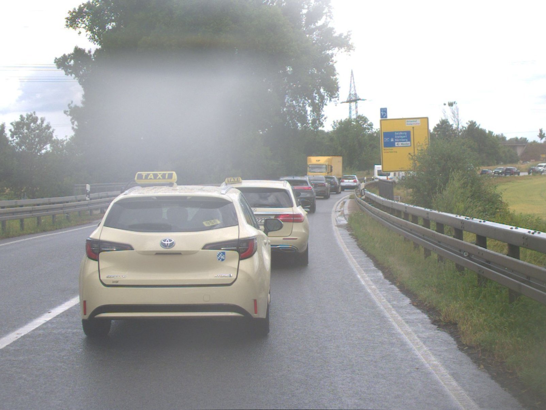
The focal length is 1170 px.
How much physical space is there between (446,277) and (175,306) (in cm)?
716

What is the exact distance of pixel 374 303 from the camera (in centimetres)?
1435

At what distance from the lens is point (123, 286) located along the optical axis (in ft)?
33.4

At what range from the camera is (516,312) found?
465 inches

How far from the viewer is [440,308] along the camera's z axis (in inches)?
524

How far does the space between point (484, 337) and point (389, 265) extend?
9.21 m

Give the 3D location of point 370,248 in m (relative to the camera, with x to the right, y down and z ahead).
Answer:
(2.13, 0.94, 25.50)

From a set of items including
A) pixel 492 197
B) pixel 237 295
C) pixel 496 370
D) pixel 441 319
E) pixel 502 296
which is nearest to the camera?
pixel 496 370

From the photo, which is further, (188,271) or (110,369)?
(188,271)

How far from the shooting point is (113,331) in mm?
10866

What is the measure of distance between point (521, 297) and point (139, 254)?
453 centimetres

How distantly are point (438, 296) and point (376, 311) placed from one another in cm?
82

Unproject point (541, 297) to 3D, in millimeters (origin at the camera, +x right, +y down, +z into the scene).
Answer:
(2345, 799, 10217)

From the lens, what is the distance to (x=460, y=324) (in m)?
11.7

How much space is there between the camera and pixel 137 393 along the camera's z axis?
8414mm

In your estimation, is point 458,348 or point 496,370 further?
point 458,348

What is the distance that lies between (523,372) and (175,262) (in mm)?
3157

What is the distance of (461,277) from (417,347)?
18.5 feet

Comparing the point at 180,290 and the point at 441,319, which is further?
the point at 441,319

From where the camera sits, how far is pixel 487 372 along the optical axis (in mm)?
9218

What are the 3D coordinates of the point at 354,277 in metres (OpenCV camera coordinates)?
(1.26, 1.12, 18.12)

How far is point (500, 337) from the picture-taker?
34.7 ft

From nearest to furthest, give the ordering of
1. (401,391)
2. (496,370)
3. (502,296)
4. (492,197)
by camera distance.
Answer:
1. (401,391)
2. (496,370)
3. (502,296)
4. (492,197)
